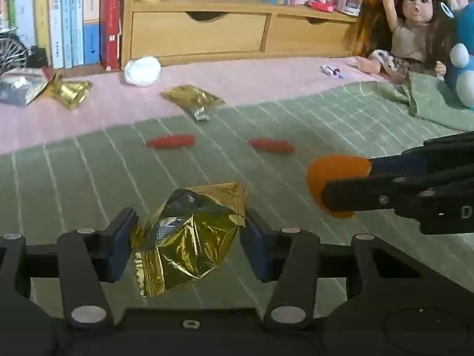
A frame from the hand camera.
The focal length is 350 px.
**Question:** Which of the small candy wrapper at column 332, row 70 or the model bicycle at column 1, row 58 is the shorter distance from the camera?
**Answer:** the model bicycle

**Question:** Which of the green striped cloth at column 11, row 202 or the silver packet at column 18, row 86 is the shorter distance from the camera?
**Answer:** the green striped cloth

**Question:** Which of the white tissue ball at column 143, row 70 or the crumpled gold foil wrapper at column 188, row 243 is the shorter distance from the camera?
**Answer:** the crumpled gold foil wrapper

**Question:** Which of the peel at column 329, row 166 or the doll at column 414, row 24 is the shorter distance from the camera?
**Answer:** the peel

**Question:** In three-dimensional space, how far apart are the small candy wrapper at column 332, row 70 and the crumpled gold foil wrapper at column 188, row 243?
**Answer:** 48.8 centimetres

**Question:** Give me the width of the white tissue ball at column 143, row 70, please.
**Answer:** 4.7 centimetres

